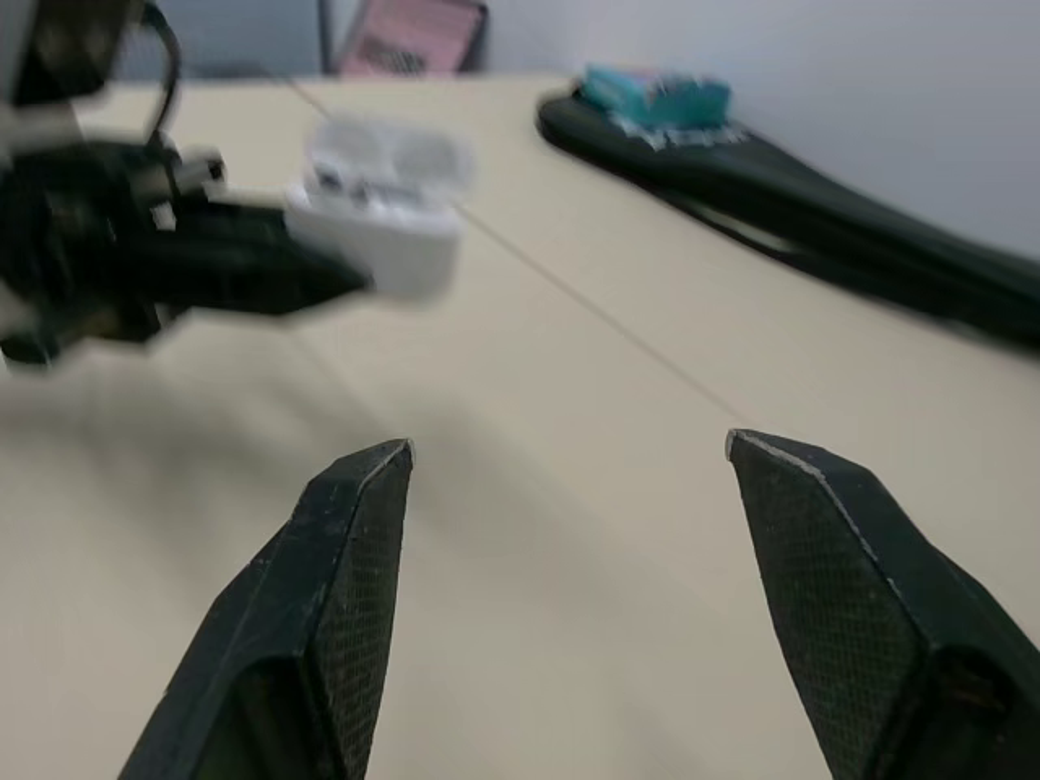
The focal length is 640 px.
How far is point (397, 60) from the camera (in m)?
1.12
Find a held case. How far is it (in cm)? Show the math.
Pixel: (382, 213)
Edge pixels: (291, 188), (461, 225)
Size in the image = √((461 - 291)² + (225 - 188)²) = 174 px
Physical size ≈ 5.0 cm
Distance = focal length · physical size / size in the image = 640 · 5.0 / 174 = 18.4 cm
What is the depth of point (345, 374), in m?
0.30
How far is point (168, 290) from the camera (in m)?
0.18
